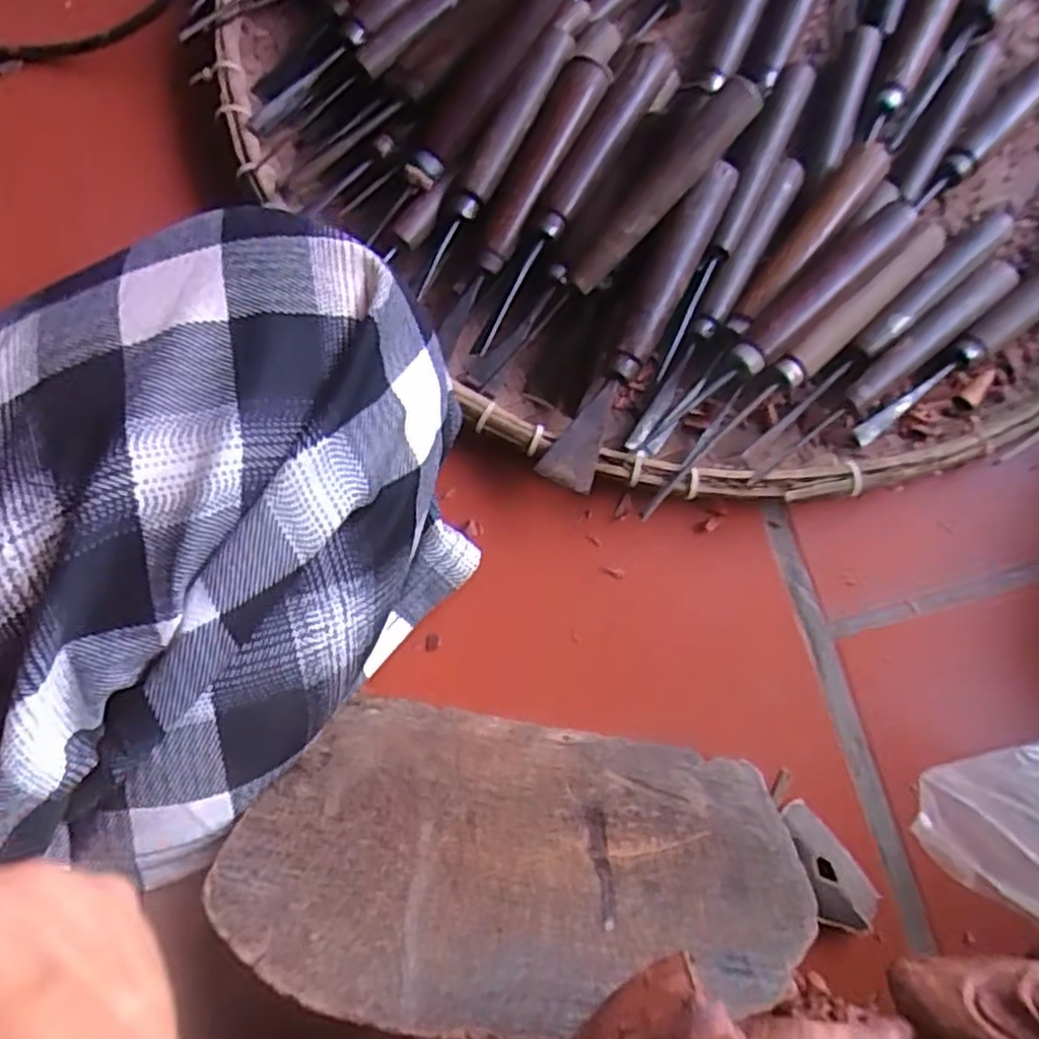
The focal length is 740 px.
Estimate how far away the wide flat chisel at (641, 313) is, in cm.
34.4
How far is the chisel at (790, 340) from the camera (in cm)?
35.1
